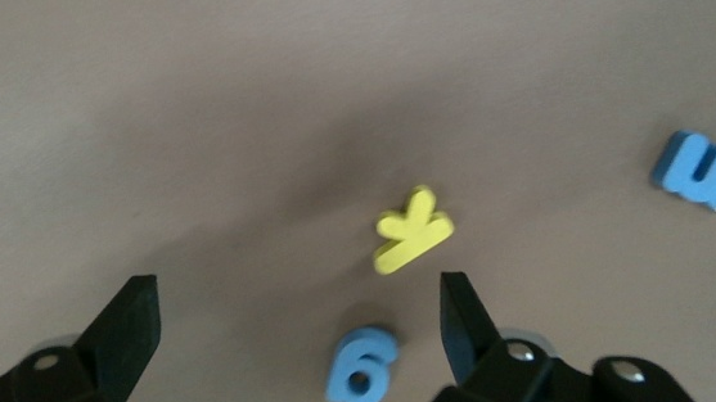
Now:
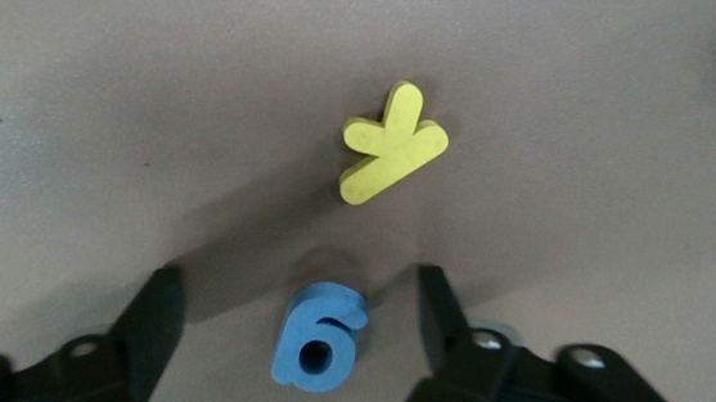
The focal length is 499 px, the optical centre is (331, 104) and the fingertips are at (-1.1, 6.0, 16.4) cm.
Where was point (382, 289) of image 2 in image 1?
[408, 332]
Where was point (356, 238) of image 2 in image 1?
[388, 295]
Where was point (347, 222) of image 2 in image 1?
[381, 285]
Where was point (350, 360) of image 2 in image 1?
[384, 385]
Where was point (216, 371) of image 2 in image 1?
[284, 395]
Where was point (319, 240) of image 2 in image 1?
[360, 297]
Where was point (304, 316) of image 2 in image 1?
[350, 353]
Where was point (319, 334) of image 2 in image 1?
[362, 366]
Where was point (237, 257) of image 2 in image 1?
[300, 311]
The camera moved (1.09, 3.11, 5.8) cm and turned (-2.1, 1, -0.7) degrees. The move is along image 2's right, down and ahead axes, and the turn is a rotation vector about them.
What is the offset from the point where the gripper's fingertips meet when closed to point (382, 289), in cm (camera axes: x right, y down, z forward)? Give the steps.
In image 1: (408, 332)
Lens distortion: small
Without the rotation = (408, 332) rotated by (2.1, -1, 0.7) degrees = (395, 311)
Disparity in y = 311 - 289 = 22 px
Pixels from centre = 311 - 104 = 207 px
Depth = (focal length * move down - pixels from centre * move ahead) / disparity = (499 * 3.11 - 207 * 5.8) / 22 = (1551.89 - 1200.6) / 22 = 351.29 / 22 = 16.0 cm
Right of the camera = (x - centre x) * depth / focal length = (382 - 331) * 16.0 / 499 = 1.6 cm
Down from the camera = (y - centre y) * depth / focal length = (289 - 104) * 16.0 / 499 = 5.9 cm
Offset = (right, down, depth) - fingertips = (1.6, 5.9, 16.0) - (-1.1, 6.0, 16.4) = (2.7, -0.1, -0.4) cm
Between the fingers? maybe
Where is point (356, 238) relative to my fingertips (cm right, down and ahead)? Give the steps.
In image 1: (388, 295)
Lens distortion: small
Without the rotation = (388, 295) rotated by (2.1, -1, 0.7) degrees = (376, 275)
Disparity in y = 275 - 238 = 37 px
Pixels from centre = 275 - 104 = 171 px
Depth = (focal length * move down - pixels from centre * move ahead) / disparity = (499 * 3.11 - 171 * 5.8) / 37 = (1551.89 - 991.8) / 37 = 560.09 / 37 = 15.1 cm
Right of the camera = (x - centre x) * depth / focal length = (356 - 331) * 15.1 / 499 = 0.8 cm
Down from the camera = (y - centre y) * depth / focal length = (238 - 104) * 15.1 / 499 = 4.1 cm
Offset = (right, down, depth) - fingertips = (0.8, 4.1, 15.1) - (-1.1, 6.0, 16.4) = (1.9, -1.9, -1.3) cm
Between the fingers? no
